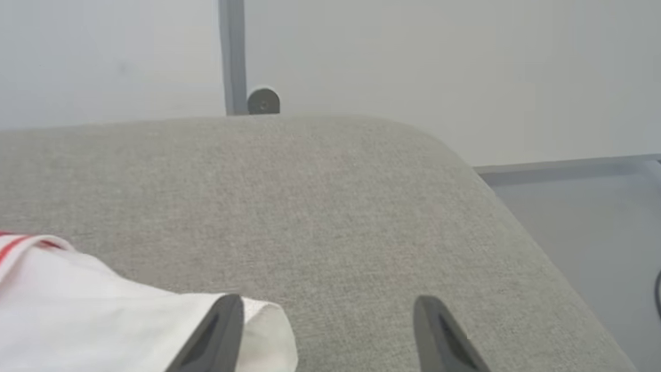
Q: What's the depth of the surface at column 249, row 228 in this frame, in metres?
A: 0.26m
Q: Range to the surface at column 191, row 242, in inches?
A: 10in
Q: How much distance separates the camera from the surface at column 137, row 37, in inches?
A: 18in
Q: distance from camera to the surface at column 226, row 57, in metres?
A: 0.50m
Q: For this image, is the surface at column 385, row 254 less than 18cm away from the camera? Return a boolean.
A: False
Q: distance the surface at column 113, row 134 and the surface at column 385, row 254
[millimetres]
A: 218mm
